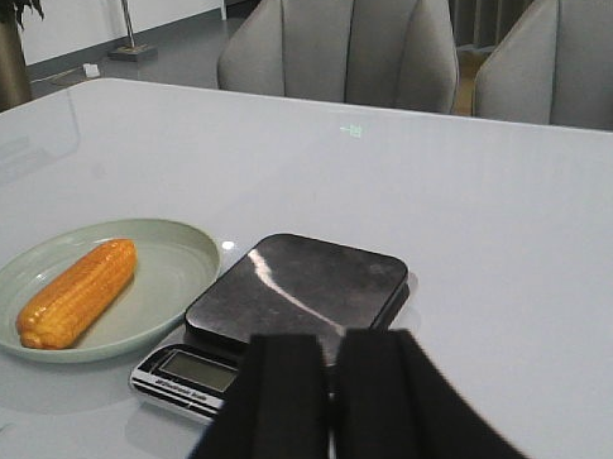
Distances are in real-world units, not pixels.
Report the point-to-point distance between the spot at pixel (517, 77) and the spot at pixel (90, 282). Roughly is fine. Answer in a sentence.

A straight line from the spot at pixel (517, 77) to the spot at pixel (90, 282) would be 84 cm long.

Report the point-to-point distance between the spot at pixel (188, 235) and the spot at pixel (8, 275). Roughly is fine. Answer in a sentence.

A straight line from the spot at pixel (188, 235) to the spot at pixel (8, 275) would be 16 cm long.

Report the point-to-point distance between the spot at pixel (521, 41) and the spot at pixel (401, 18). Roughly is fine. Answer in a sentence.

A straight line from the spot at pixel (521, 41) to the spot at pixel (401, 18) would be 23 cm long.

